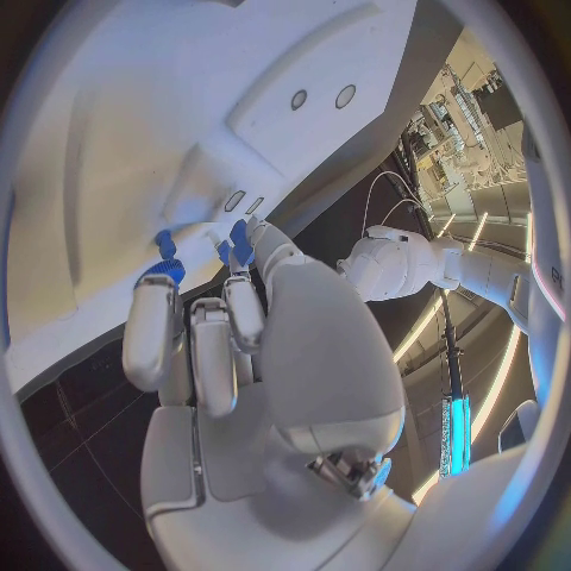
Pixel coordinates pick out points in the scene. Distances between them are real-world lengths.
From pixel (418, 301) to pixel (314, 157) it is 59.7 inches.
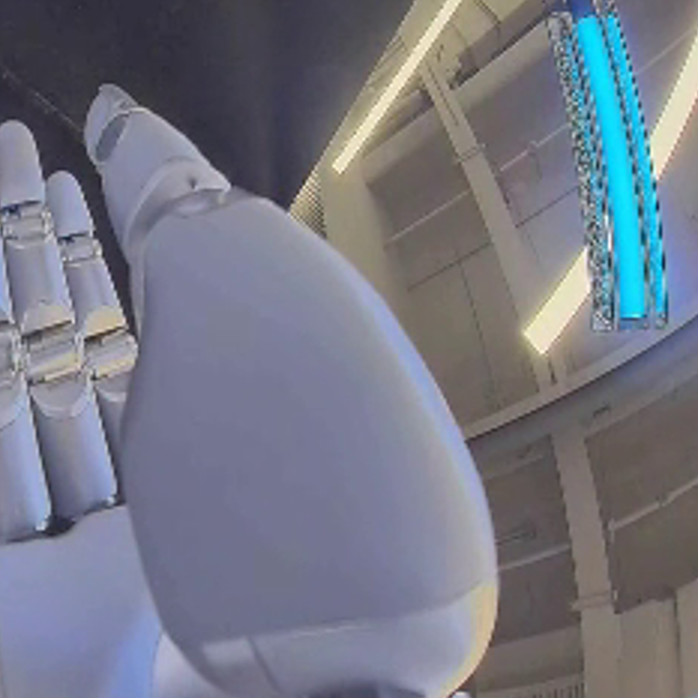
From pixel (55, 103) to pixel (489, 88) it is 124.1 inches.
